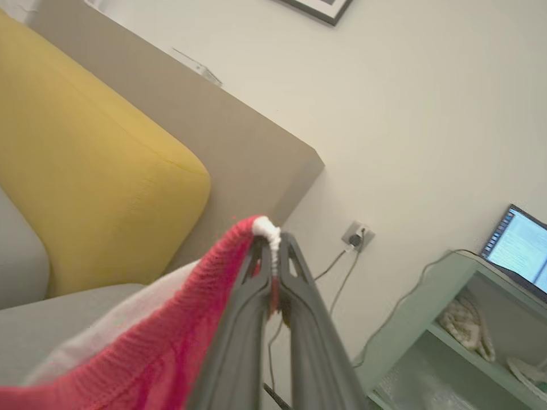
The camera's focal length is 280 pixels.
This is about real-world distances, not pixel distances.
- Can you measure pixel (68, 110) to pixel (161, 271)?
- about 0.526 meters
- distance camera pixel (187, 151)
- about 0.856 meters
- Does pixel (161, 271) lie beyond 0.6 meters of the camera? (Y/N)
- Y
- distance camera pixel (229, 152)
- about 0.904 meters
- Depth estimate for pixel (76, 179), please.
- about 0.644 meters
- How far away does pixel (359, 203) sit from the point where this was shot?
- about 1.028 meters
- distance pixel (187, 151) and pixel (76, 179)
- about 0.309 meters
